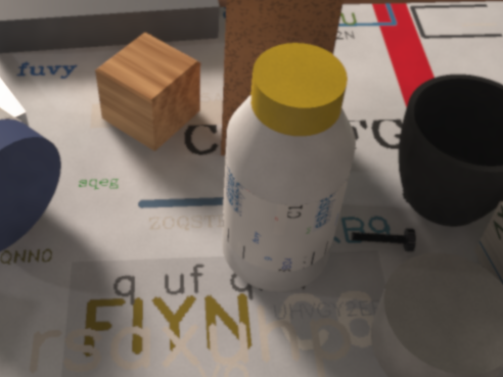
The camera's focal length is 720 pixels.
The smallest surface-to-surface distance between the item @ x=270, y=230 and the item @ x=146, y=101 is 4.9 cm.
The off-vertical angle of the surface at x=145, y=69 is 90°.
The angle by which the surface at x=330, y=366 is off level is 0°.
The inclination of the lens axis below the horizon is 52°.
